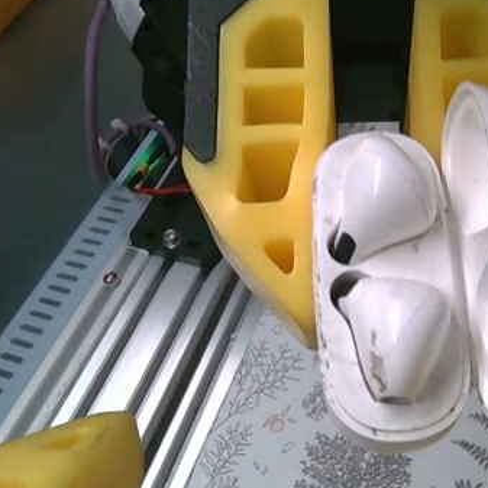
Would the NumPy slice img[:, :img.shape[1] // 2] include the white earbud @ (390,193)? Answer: no
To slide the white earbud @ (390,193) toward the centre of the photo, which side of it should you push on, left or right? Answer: right
